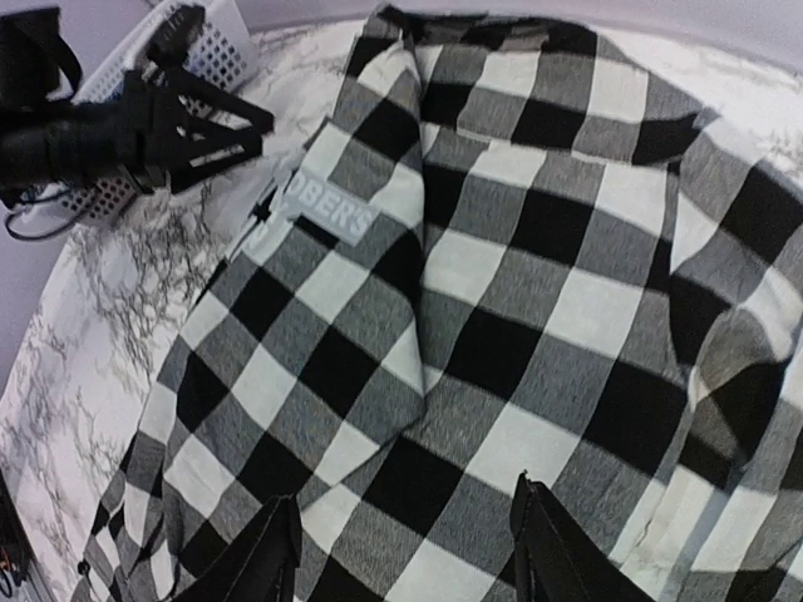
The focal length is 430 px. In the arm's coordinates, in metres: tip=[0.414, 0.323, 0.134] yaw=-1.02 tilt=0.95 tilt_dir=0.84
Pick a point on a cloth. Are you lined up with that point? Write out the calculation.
Cloth: at (565, 304)
Going straight down, the gripper lands at: (483, 498)
Offset right in the image ≈ 0.050 m
Offset up in the image ≈ 0.090 m
Image right, in the arm's axes = (cos(yaw), sin(yaw)) = (cos(-1.02), sin(-1.02)) = (0.523, -0.852)
Image up, in the arm's axes = (-sin(yaw), cos(yaw)) = (0.852, 0.523)
Move = offset right · image right + offset up · image up = 0.050 · (0.523, -0.852) + 0.090 · (0.852, 0.523) = (0.103, 0.004) m
New position = tip + move = (0.414, 0.323) + (0.103, 0.004) = (0.517, 0.327) m
Length of the move = √(0.103² + 0.004²) = 0.103 m
Lined up (within 0.02 m)? 0.103 ≥ 0.02, so no
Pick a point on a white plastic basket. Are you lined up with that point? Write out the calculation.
White plastic basket: at (223, 57)
Going straight down, the gripper lands at: (483, 498)
Offset right in the image ≈ -0.204 m
Offset up in the image ≈ 0.393 m
Image right, in the arm's axes = (cos(yaw), sin(yaw)) = (cos(-1.02), sin(-1.02)) = (0.523, -0.852)
Image up, in the arm's axes = (-sin(yaw), cos(yaw)) = (0.852, 0.523)
Move = offset right · image right + offset up · image up = -0.204 · (0.523, -0.852) + 0.393 · (0.852, 0.523) = (0.228, 0.379) m
New position = tip + move = (0.414, 0.323) + (0.228, 0.379) = (0.642, 0.702) m
Length of the move = √(0.228² + 0.379²) = 0.442 m
Lined up (within 0.02 m)? 0.442 ≥ 0.02, so no
